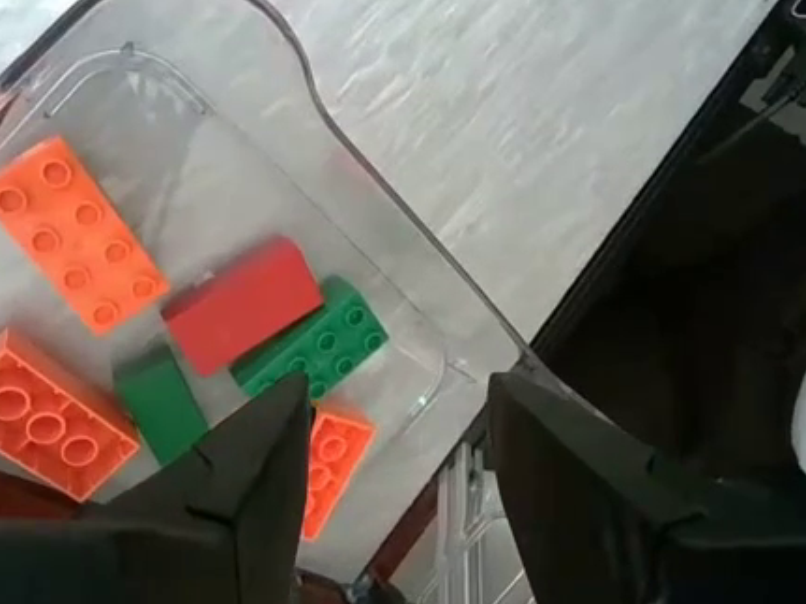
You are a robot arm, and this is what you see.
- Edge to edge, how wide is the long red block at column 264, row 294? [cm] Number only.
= 3.2
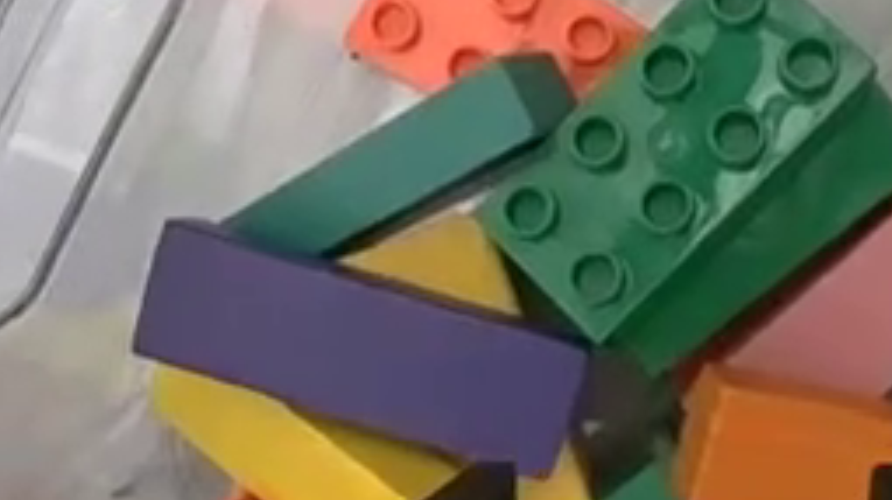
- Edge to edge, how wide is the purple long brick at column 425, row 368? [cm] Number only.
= 2.4
